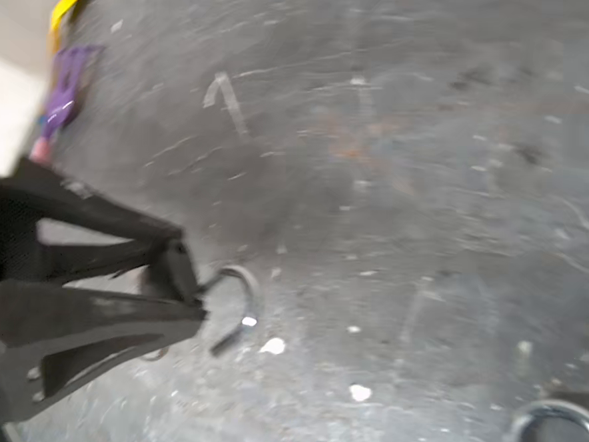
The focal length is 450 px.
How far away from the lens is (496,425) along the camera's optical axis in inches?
7.11

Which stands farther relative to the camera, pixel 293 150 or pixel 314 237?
pixel 293 150

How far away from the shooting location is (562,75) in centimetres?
21.1

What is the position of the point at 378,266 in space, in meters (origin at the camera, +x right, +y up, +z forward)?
(0.037, -0.021, 0.225)

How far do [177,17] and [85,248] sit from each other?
0.28m

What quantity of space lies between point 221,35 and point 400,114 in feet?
0.56

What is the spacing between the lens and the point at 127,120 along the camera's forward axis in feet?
1.30

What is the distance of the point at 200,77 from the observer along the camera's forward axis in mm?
349

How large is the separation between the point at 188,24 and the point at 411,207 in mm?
259

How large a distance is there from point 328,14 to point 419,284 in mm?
168

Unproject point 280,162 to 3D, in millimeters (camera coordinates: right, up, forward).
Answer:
(-11, 32, 278)

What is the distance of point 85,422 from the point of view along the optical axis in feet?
1.00

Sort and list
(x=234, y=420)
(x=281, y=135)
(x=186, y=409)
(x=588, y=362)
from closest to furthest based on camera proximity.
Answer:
(x=588, y=362) < (x=234, y=420) < (x=186, y=409) < (x=281, y=135)

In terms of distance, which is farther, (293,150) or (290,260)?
(293,150)

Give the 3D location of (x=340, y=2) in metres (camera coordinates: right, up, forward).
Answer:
(0.023, 0.119, 0.290)

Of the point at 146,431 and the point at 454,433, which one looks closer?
the point at 454,433

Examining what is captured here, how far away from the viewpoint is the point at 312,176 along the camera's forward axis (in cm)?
26.1

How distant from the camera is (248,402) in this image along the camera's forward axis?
0.777 feet

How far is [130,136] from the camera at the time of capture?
0.38m

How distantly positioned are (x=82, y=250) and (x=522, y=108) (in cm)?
19.1

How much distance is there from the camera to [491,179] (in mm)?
211

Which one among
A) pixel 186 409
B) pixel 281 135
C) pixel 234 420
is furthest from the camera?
pixel 281 135

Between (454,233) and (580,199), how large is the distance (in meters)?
0.04
